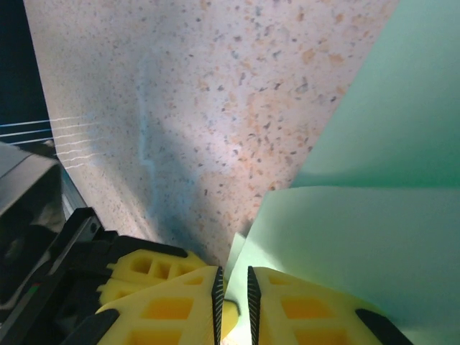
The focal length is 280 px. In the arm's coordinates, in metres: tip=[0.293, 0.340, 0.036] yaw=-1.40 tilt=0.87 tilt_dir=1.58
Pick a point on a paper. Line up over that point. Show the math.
Paper: pixel (382, 246)
Going straight down, the gripper lands at: (275, 256)
Offset right in the picture ≈ 0.036 m
Offset up in the picture ≈ 0.023 m
Picture right, in the arm's axes = (cos(yaw), sin(yaw)) = (cos(-1.40), sin(-1.40)) = (0.170, -0.985)
Picture up, in the arm's axes = (-sin(yaw), cos(yaw)) = (0.985, 0.170)
Move = offset right * picture right + offset up * picture up = 0.036 * (0.170, -0.985) + 0.023 * (0.985, 0.170) = (0.029, -0.032) m
Target = tip + move = (0.293, 0.340) + (0.029, -0.032) = (0.322, 0.308) m
Length of the move = sqrt(0.029^2 + (-0.032)^2) = 0.043 m
Lined up before the move (within 0.02 m)? 0.043 >= 0.02, so no
